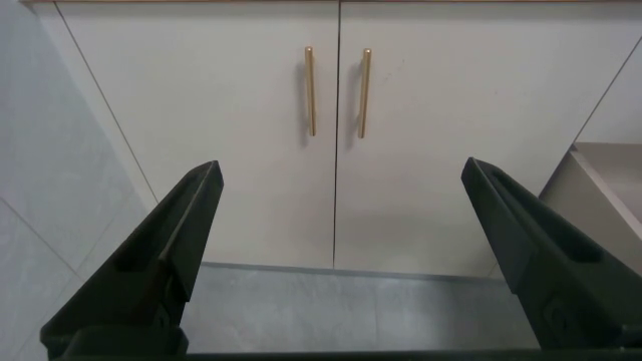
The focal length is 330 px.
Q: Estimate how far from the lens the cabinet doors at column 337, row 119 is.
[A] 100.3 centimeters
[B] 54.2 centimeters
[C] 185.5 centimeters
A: [B] 54.2 centimeters
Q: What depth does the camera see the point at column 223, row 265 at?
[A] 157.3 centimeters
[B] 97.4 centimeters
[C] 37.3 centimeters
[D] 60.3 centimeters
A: [B] 97.4 centimeters
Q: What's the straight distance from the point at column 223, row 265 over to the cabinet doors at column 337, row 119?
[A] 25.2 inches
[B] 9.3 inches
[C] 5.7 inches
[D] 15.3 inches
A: [A] 25.2 inches
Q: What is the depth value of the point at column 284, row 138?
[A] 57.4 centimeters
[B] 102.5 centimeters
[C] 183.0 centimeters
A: [A] 57.4 centimeters
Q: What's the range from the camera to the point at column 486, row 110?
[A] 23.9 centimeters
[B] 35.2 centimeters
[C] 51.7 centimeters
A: [C] 51.7 centimeters
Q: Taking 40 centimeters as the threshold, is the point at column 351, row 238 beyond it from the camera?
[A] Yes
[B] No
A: [A] Yes
